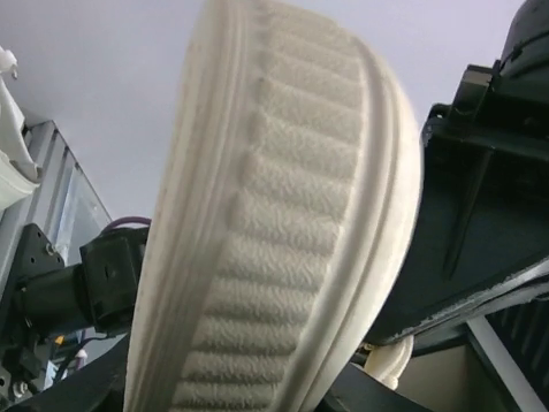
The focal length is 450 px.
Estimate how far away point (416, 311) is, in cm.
14.5
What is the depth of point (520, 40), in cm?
20.4
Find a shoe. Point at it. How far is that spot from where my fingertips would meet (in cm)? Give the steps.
Where the fingertips would meet: pixel (220, 325), depth ≈ 14.9 cm
Shoe: pixel (284, 218), depth ≈ 6.8 cm
Ahead = object depth - fingertip depth = 6.8 - 14.9 = -8.1 cm
Right of the fingertips ≈ 0.9 cm
Down from the fingertips ≈ -2.7 cm
Total distance = sqrt(ahead^2 + right^2 + down^2) = sqrt((-8.1)^2 + 0.9^2 + (-2.7)^2) = 8.6 cm
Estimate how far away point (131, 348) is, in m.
0.078
